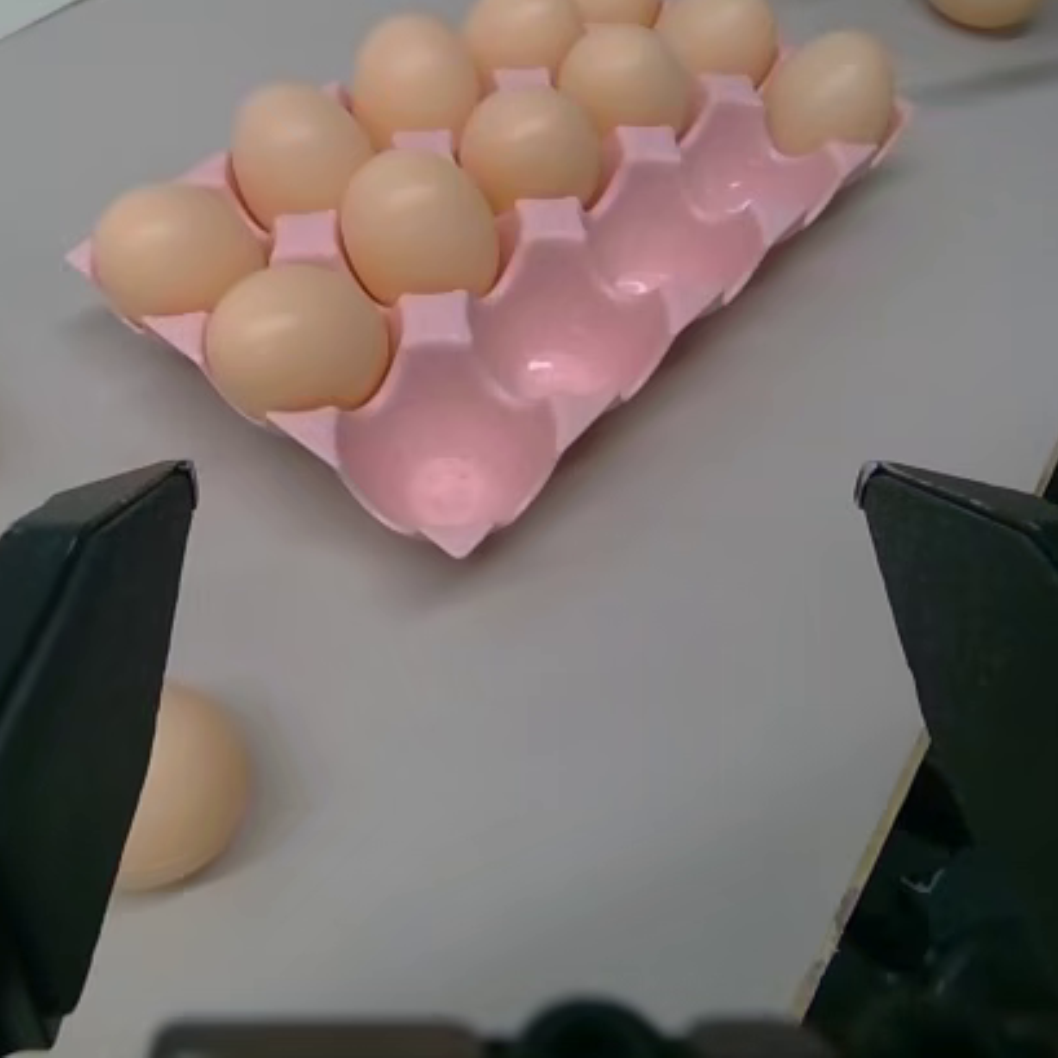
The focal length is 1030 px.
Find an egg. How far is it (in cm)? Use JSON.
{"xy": [187, 787], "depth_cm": 17.6}
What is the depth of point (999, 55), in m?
0.377
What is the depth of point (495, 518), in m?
0.227
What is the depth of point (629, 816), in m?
0.198
